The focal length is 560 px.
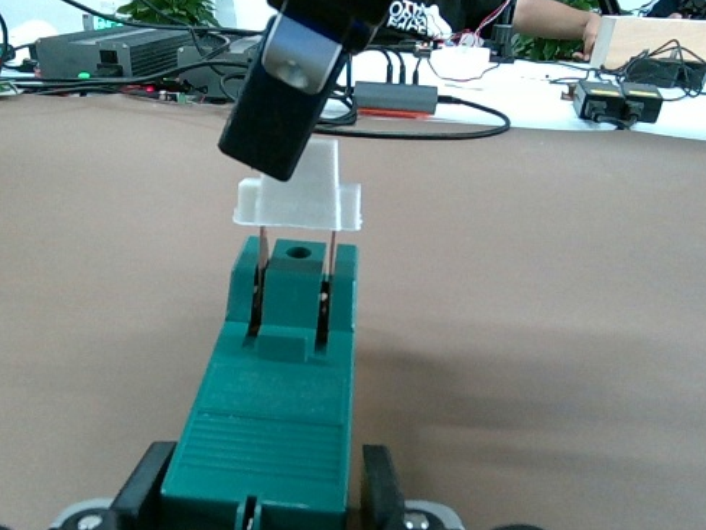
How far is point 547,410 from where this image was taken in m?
0.20

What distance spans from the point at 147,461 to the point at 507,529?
8.9cm

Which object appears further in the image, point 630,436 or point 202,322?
point 202,322

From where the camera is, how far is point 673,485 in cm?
17.6

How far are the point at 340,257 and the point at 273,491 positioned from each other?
9.0cm

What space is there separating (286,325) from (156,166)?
286 mm

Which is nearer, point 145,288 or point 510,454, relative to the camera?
point 510,454

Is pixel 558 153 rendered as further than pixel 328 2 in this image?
Yes

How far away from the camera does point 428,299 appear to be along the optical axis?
0.879 ft

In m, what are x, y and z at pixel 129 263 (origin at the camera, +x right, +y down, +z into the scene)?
(-0.114, -0.001, 0.278)

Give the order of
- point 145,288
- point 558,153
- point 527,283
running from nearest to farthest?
point 145,288 < point 527,283 < point 558,153

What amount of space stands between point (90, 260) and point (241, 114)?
17.2 cm

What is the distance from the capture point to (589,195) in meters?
0.42

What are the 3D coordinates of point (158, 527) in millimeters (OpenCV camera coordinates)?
(-47, 64, 131)

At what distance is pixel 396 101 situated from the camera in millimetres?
631

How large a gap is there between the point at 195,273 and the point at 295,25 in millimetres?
160

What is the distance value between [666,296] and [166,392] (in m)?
0.24

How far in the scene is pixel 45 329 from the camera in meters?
0.22

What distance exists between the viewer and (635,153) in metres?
0.53

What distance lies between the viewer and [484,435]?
18.9cm

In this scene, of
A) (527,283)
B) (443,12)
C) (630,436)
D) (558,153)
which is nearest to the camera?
(630,436)

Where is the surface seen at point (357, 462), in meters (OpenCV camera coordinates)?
(0.001, 0.062, 0.173)

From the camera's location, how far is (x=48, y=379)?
0.20 metres
